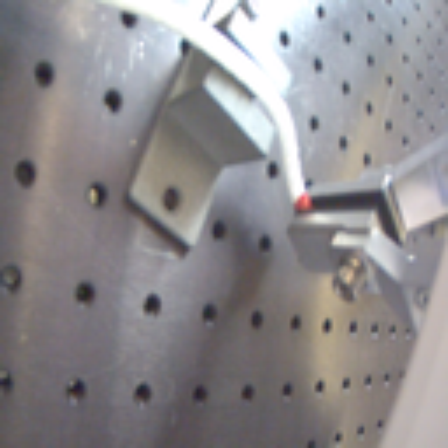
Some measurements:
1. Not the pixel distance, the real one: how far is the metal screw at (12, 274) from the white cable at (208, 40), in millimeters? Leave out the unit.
86
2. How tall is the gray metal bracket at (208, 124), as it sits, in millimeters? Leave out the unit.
29
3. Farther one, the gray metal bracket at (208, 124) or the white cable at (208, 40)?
gray metal bracket
